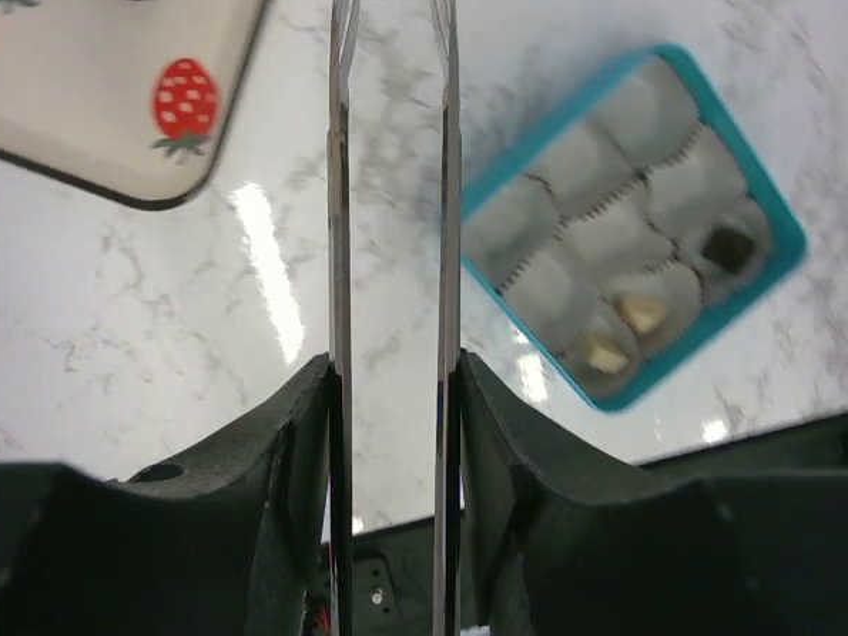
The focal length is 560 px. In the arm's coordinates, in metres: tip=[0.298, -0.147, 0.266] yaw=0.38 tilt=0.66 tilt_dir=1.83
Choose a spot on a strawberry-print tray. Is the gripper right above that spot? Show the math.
Strawberry-print tray: pixel (93, 87)
Going straight down, the gripper lands at: (365, 243)
Offset right in the image ≈ -0.170 m
Offset up in the image ≈ 0.103 m
Image right, in the arm's axes = (cos(yaw), sin(yaw)) = (cos(0.38), sin(0.38)) = (0.929, 0.371)
Image up, in the arm's axes = (-sin(yaw), cos(yaw)) = (-0.371, 0.929)
Move = offset right × image right + offset up × image up = -0.170 × (0.929, 0.371) + 0.103 × (-0.371, 0.929) = (-0.196, 0.033) m
Goal = tip + move = (0.298, -0.147) + (-0.196, 0.033) = (0.102, -0.114) m
Distance to move = √((-0.196)² + 0.033²) = 0.199 m
Lined up (within 0.02 m)? 0.199 ≥ 0.02, so no
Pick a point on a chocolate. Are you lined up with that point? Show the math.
Chocolate: pixel (728, 247)
Going straight down, the gripper lands at: (365, 243)
Offset right in the image ≈ 0.265 m
Offset up in the image ≈ -0.007 m
Image right, in the arm's axes = (cos(yaw), sin(yaw)) = (cos(0.38), sin(0.38)) = (0.929, 0.371)
Image up, in the arm's axes = (-sin(yaw), cos(yaw)) = (-0.371, 0.929)
Move = offset right × image right + offset up × image up = 0.265 × (0.929, 0.371) + (-0.007) × (-0.371, 0.929) = (0.249, 0.092) m
Goal = tip + move = (0.298, -0.147) + (0.249, 0.092) = (0.547, -0.055) m
Distance to move = √(0.249² + 0.092²) = 0.265 m
Lined up (within 0.02 m)? 0.265 ≥ 0.02, so no
